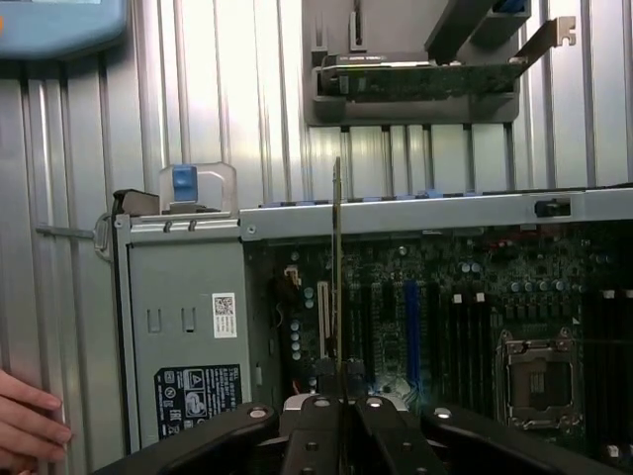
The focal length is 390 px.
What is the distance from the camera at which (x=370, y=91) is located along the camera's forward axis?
0.336 meters

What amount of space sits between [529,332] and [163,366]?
0.319 m

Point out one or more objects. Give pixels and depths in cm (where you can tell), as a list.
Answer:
- CPU socket (534, 381): 35.9 cm
- ram (337, 256)

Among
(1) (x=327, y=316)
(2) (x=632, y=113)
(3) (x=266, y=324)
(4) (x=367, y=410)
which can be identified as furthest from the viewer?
(2) (x=632, y=113)

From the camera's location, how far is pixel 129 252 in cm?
22.0

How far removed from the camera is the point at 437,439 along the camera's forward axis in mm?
95

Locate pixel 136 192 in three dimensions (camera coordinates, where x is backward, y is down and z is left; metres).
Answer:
(-0.235, -0.030, 0.108)

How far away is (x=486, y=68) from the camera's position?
298 millimetres

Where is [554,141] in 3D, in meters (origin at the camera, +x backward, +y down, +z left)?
(-0.378, -0.099, -0.234)

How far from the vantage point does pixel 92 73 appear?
0.385 m

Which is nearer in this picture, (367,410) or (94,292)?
(367,410)

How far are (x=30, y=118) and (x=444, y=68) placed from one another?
0.396m

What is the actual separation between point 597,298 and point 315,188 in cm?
28.1

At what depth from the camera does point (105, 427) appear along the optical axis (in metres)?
0.389

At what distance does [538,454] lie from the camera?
0.080m

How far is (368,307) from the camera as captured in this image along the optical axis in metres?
0.364

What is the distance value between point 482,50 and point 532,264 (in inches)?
8.24
